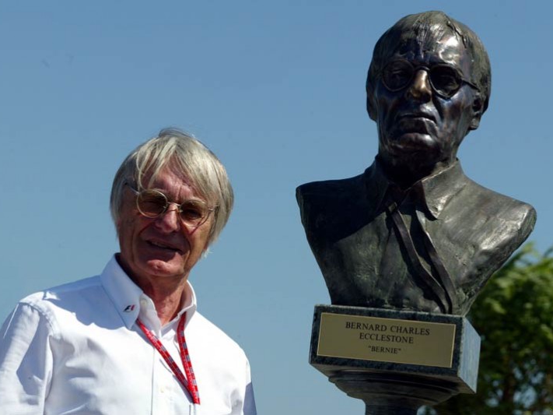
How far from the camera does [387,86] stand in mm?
9418

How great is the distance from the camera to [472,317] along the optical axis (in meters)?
20.9

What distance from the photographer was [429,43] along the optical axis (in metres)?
9.28

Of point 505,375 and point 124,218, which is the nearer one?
point 124,218

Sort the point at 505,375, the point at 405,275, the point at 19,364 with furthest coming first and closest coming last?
the point at 505,375 > the point at 405,275 > the point at 19,364

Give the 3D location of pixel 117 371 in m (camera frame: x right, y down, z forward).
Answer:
(-0.52, 0.53, 6.75)

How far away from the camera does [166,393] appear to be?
271 inches

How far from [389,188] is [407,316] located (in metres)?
0.93

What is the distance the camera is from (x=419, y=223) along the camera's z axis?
922cm

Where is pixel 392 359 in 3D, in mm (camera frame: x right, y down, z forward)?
(485, 635, 8691)

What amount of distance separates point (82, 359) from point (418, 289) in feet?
8.35

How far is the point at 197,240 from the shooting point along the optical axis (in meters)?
7.21

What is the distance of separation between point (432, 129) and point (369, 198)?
547 millimetres

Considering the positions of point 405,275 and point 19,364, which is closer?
point 19,364

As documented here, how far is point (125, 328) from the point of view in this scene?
22.8 feet

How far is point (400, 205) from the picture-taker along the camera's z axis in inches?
370

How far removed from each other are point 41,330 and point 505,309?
14599mm

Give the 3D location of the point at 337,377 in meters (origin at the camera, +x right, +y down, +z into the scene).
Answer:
(0.27, 0.74, 9.11)

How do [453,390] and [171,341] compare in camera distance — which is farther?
[453,390]

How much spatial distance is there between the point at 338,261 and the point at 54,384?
111 inches

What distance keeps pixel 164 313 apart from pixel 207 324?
0.44 meters

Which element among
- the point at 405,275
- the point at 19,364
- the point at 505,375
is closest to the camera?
the point at 19,364

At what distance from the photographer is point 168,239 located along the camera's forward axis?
7100mm
